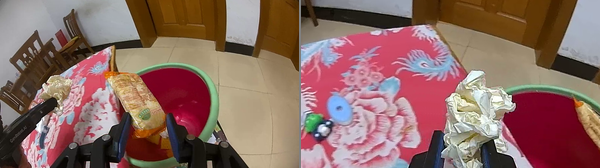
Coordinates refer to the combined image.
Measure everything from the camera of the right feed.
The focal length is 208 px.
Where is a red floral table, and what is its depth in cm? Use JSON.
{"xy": [375, 89], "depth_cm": 25.8}
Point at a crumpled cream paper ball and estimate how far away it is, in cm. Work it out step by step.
Position in the image: (477, 119)
Endpoints: (447, 159), (505, 92)
Size in the image = √((505 - 447)² + (159 - 92)²) = 89 px
Actual size ≈ 5.1 cm
Distance from the camera = focal length × actual size / size in the image = 208 × 5.1 / 89 = 11.9 cm
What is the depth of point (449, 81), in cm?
28.9
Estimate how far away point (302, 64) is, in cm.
27.1
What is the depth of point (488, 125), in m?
0.105
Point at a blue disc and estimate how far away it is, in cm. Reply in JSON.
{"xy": [340, 109], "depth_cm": 22.2}
